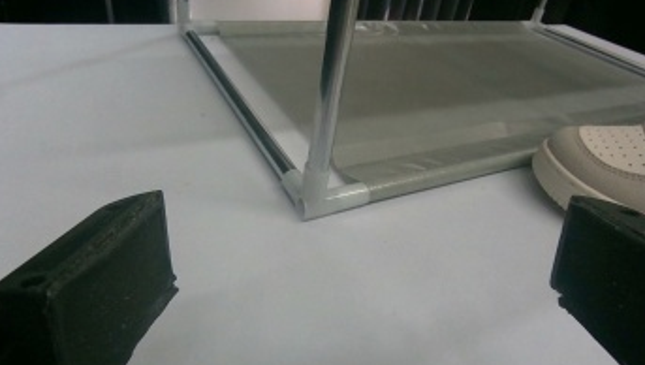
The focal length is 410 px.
From this vantage point, how far off is the point at (104,98)? No need to be exact.
0.26 meters
From where the camera sits, does the point at (235,335) lie nearer than the point at (484,111)? Reply YES or NO.
YES
Which of the point at (136,175) and the point at (330,324) is the camera farther from?
the point at (136,175)
How far are the point at (330,324) and the point at (608,211) from each other? No need to be exact.
0.09 meters
How far back from the lens is the point at (608,211)? No need to be exact.
0.08 meters
How much distance separates the camera from the point at (427,51)? No need to be exact.
0.42 meters
Q: distance between the point at (235,335) and the point at (484,111)? No need to be exact.
0.26 meters
